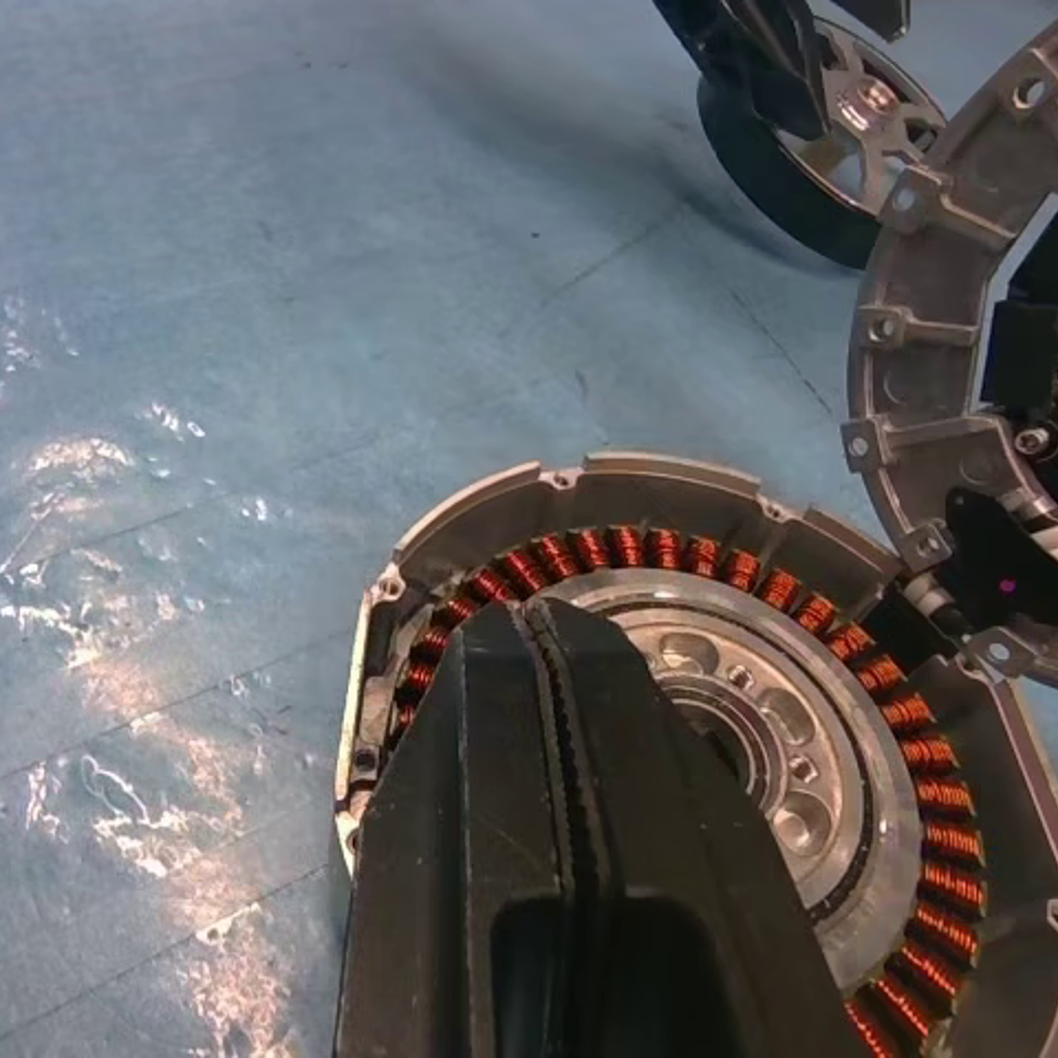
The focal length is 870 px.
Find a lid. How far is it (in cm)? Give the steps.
Pixel: (995, 450)
Edges: (990, 80), (990, 666)
Size in the image = 666 − 80 = 586 px
Real size ≈ 7.8 cm
Distance = focal length × real size ÷ size in the image = 870 × 7.8 ÷ 586 = 11.6 cm
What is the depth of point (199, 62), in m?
0.252
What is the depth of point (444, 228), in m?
0.219
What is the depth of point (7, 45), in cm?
24.3
